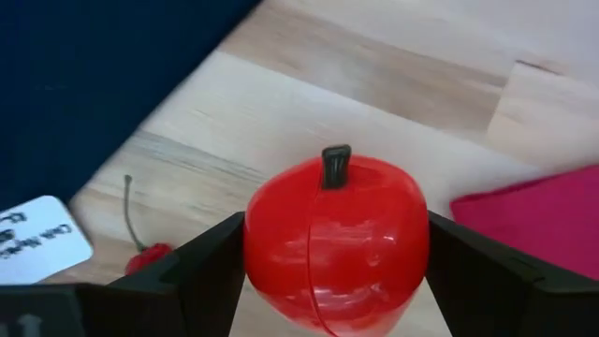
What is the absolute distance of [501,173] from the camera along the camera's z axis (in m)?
0.132

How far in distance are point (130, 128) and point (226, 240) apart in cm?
8.7

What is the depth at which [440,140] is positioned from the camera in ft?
0.432

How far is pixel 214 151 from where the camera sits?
0.448 ft

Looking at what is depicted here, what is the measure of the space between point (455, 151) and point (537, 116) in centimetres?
3.7

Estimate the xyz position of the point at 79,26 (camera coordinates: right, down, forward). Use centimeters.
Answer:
(-9.6, -6.2, 12.9)

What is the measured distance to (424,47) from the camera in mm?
128

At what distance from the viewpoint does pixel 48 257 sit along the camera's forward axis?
0.139m

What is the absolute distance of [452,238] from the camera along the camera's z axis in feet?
0.267

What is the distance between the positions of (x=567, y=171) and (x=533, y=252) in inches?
1.49

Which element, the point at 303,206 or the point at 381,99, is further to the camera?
the point at 381,99

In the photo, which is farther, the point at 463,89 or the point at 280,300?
the point at 463,89

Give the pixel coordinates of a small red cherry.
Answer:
[144,257]

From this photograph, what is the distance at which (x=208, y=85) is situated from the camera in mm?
134

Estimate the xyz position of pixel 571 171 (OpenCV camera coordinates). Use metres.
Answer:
(0.114, 0.000, 0.127)

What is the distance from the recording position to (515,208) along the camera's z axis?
4.89 inches

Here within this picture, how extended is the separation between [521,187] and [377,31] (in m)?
0.089
